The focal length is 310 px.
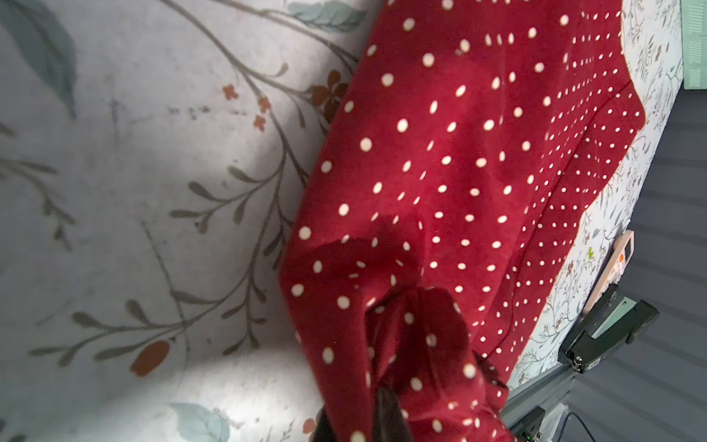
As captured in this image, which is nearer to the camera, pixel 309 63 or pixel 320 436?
pixel 320 436

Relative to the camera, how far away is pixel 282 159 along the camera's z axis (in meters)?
0.098

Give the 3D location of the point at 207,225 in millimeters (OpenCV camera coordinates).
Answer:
(-41, 1, 88)

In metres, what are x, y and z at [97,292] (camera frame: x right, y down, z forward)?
(-0.062, 0.016, 0.076)

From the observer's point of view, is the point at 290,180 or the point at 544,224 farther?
the point at 544,224

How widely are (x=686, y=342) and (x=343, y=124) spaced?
0.676 m

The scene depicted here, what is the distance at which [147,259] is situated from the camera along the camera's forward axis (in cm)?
8.1

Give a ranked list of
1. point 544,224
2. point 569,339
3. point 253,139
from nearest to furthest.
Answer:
point 253,139 → point 544,224 → point 569,339

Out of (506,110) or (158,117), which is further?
(506,110)

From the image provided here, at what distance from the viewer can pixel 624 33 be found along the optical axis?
0.267m

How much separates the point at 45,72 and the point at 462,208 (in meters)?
0.137

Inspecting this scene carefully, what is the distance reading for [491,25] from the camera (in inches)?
4.37

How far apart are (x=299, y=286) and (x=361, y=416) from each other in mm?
39

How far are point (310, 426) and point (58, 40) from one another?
0.146 metres

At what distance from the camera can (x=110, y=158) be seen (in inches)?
2.81

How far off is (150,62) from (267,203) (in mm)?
43

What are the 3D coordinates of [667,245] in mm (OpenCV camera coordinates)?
(517, 38, 508)

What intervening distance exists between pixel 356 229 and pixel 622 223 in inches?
21.67

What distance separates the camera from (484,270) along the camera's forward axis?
0.520 ft

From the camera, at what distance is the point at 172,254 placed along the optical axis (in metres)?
0.085

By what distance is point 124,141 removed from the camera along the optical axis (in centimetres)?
7.2

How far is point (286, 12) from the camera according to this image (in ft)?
0.289

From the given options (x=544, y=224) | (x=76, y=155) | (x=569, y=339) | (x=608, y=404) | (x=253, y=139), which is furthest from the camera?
(x=608, y=404)
